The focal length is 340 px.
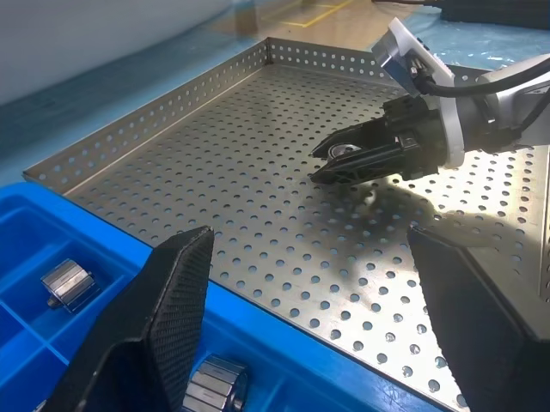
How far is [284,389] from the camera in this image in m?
0.156

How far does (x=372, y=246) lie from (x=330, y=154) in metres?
0.107

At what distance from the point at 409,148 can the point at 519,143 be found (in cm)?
7.9

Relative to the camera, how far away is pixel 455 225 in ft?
0.881

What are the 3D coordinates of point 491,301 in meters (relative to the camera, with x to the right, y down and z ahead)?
(0.043, 0.018, 0.066)

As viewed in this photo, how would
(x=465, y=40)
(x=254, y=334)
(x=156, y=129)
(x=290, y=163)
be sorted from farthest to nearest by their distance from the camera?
1. (x=465, y=40)
2. (x=156, y=129)
3. (x=290, y=163)
4. (x=254, y=334)

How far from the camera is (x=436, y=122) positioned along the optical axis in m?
0.247

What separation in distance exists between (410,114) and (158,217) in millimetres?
225

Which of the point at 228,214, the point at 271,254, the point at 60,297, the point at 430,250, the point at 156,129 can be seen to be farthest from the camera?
the point at 156,129

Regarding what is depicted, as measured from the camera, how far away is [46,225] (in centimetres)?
24.3

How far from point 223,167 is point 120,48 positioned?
407 millimetres

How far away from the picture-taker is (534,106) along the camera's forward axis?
0.221 m

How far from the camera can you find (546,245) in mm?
247

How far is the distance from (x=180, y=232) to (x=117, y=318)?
8.94 inches

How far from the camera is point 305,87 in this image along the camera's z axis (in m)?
0.480

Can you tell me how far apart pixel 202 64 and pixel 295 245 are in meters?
0.426

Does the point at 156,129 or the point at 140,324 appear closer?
the point at 140,324

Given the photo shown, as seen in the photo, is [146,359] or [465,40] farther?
[465,40]

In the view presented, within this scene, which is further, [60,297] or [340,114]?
[340,114]

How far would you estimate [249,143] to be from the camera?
378mm

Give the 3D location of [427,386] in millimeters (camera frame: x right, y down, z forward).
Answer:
(83, 98, 182)

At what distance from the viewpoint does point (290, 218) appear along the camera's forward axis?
28.6cm

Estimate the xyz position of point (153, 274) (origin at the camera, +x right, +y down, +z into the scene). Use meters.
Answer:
(-0.027, 0.015, 0.075)
